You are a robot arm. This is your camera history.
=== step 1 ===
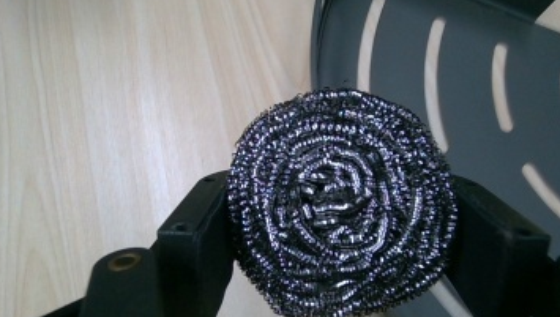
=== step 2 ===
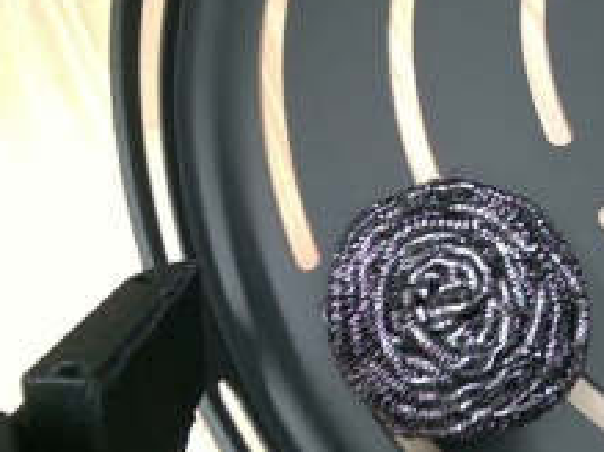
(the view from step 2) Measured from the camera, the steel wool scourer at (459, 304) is 0.118 metres away.
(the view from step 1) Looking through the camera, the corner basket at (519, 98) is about 0.192 metres away.
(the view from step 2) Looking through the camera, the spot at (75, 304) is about 0.180 metres away.
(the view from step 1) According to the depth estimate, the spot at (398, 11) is 0.213 metres from the camera.
